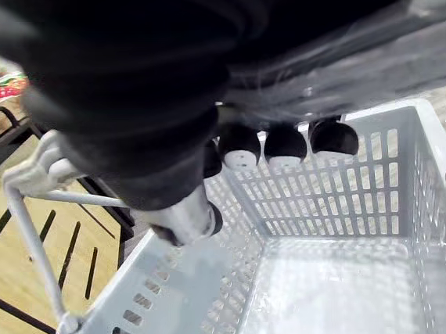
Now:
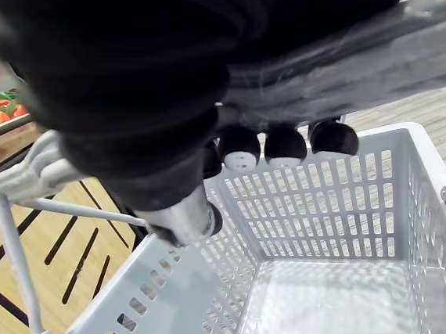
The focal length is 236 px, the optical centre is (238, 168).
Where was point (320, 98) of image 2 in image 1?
on the gripper
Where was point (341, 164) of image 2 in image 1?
hidden
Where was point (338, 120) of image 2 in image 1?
on the gripper
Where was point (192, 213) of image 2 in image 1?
on the gripper
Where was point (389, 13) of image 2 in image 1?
on the gripper
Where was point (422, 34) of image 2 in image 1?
on the gripper
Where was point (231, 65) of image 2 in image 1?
on the gripper
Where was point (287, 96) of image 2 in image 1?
on the gripper
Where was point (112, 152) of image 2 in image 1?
on the gripper
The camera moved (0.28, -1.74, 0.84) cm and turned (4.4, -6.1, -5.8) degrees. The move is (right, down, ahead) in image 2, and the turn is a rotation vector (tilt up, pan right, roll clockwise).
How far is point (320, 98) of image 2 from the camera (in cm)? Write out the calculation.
Match in image 1: it moves with the camera, so can't triangulate
Depth: about 8.3 cm
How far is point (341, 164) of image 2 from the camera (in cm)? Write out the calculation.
Match in image 1: hidden, so can't triangulate
Depth: about 26.9 cm
